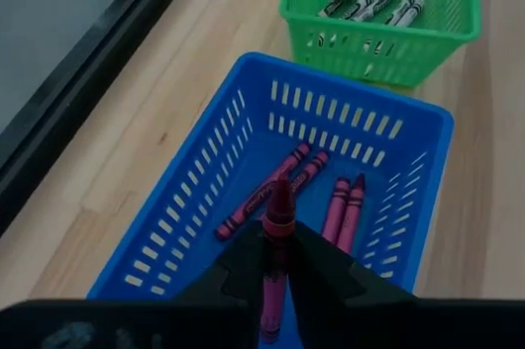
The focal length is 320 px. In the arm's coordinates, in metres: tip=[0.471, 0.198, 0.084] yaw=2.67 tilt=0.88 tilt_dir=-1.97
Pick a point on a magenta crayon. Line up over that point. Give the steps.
Magenta crayon: pixel (274, 246)
Where the gripper would land: (280, 236)
Offset right in the picture ≈ -0.001 m
Offset up in the picture ≈ -0.009 m
Picture right, in the arm's axes = (cos(yaw), sin(yaw)) = (cos(2.67), sin(2.67)) = (-0.891, 0.454)
Picture up, in the arm's axes = (-sin(yaw), cos(yaw)) = (-0.454, -0.891)
Move = offset right × picture right + offset up × picture up = -0.001 × (-0.891, 0.454) + (-0.009) × (-0.454, -0.891) = (0.005, 0.008) m
Goal = tip + move = (0.471, 0.198) + (0.005, 0.008) = (0.476, 0.206) m
Length of the move = √(0.005² + 0.008²) = 0.009 m
Lined up before moving (within 0.02 m)? 0.009 < 0.02, so yes
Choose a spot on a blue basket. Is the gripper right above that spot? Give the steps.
Blue basket: pixel (417, 124)
Where the gripper would land: (280, 236)
Offset right in the picture ≈ 0.071 m
Offset up in the picture ≈ 0.066 m
Picture right, in the arm's axes = (cos(yaw), sin(yaw)) = (cos(2.67), sin(2.67)) = (-0.891, 0.454)
Picture up, in the arm's axes = (-sin(yaw), cos(yaw)) = (-0.454, -0.891)
Move = offset right × picture right + offset up × picture up = 0.071 × (-0.891, 0.454) + 0.066 × (-0.454, -0.891) = (-0.093, -0.027) m
Goal = tip + move = (0.471, 0.198) + (-0.093, -0.027) = (0.378, 0.171) m
Length of the move = √((-0.093)² + (-0.027)²) = 0.097 m
Lined up (within 0.02 m)? 0.097 ≥ 0.02, so no
